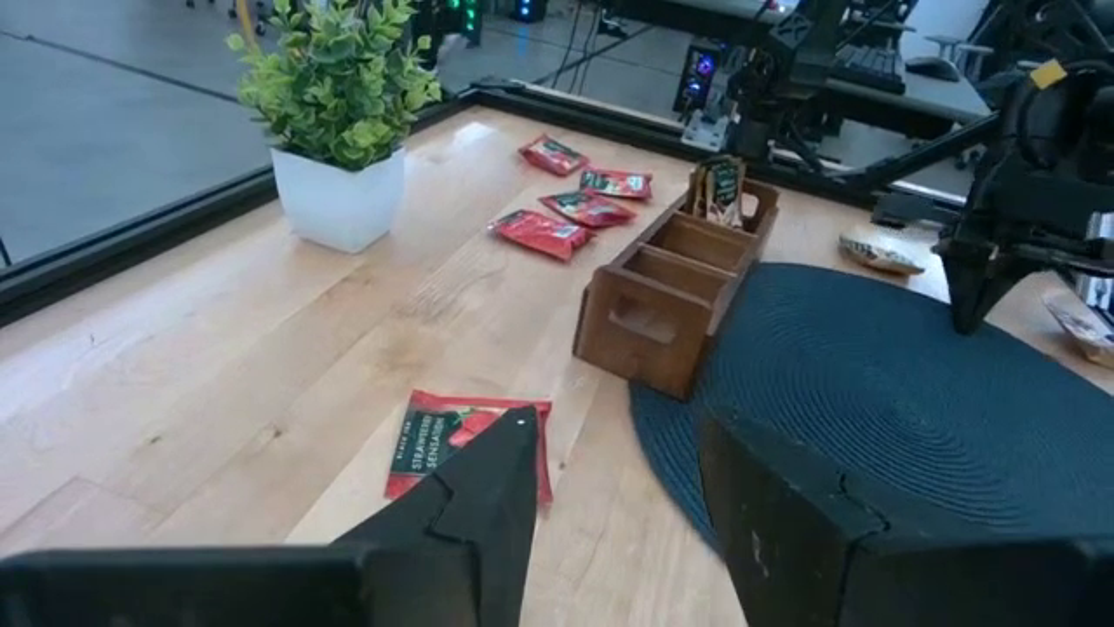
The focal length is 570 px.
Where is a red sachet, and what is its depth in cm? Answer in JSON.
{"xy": [535, 232], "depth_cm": 46.4}
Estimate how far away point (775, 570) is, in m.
0.07
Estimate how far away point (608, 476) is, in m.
0.29
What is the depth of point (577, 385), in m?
0.34
